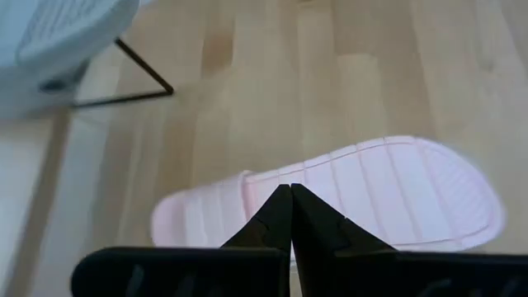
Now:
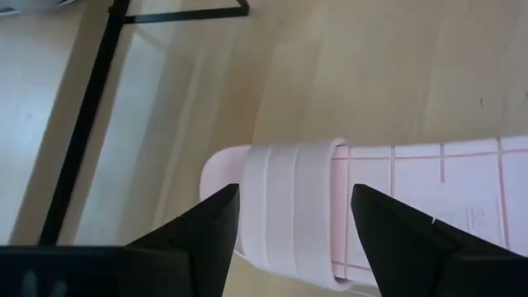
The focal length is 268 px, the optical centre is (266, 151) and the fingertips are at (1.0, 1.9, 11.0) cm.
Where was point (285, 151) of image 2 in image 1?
[211, 186]
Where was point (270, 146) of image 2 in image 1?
[201, 185]
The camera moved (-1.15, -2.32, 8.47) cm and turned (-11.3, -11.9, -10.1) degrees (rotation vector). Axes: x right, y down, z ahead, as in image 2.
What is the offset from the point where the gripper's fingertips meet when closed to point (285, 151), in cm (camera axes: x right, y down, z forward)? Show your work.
Match in image 1: (211, 186)
Lens distortion: small
Without the rotation = (211, 186) rotated by (11.3, 11.9, 10.1) degrees = (267, 128)
Shift in y = 128 − 151 = -23 px
Pixels from centre = 128 − 151 = -23 px
Depth = (focal length × move down − pixels from centre × move ahead) ÷ shift = (268 × (-2.32) − (-23) × 8.47) ÷ (-23) = (-621.76 − (-194.81)) ÷ (-23) = -426.95 ÷ (-23) = 18.6 cm
Right of the camera = (x − centre x) × depth ÷ focal length = (285 − 266) × 18.6 ÷ 268 = 1.3 cm
Down from the camera = (y − centre y) × depth ÷ focal length = (151 − 151) × 18.6 ÷ 268 = 0.0 cm
Offset = (right, down, depth) − fingertips = (1.3, 0.0, 18.6) − (1.0, 1.9, 11.0) = (0.3, -1.9, 7.6) cm
Between the fingers? no
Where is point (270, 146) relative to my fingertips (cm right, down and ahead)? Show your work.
Match in image 1: (201, 185)
Lens distortion: small
Without the rotation = (201, 185) rotated by (11.3, 11.9, 10.1) degrees = (258, 125)
Shift in y = 125 − 146 = -21 px
Pixels from centre = 125 − 151 = -26 px
Depth = (focal length × move down − pixels from centre × move ahead) ÷ shift = (268 × (-2.32) − (-26) × 8.47) ÷ (-21) = (-621.76 − (-220.22)) ÷ (-21) = -401.54 ÷ (-21) = 19.1 cm
Right of the camera = (x − centre x) × depth ÷ focal length = (270 − 266) × 19.1 ÷ 268 = 0.3 cm
Down from the camera = (y − centre y) × depth ÷ focal length = (146 − 151) × 19.1 ÷ 268 = -0.4 cm
Offset = (right, down, depth) − fingertips = (0.3, -0.4, 19.1) − (1.0, 1.9, 11.0) = (-0.7, -2.3, 8.1) cm
Between the fingers? no
